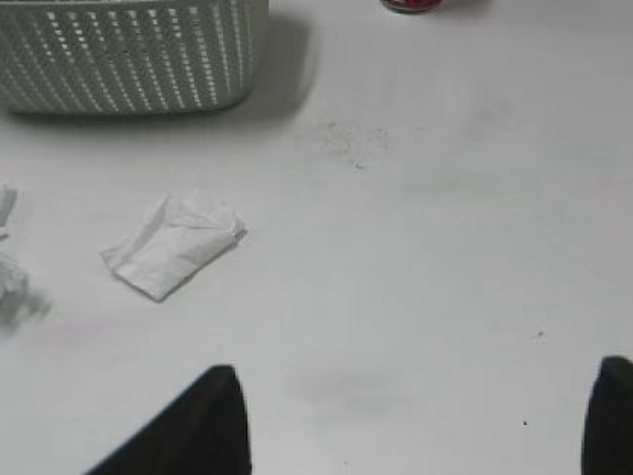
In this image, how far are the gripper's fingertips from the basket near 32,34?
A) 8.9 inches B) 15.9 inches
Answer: B) 15.9 inches
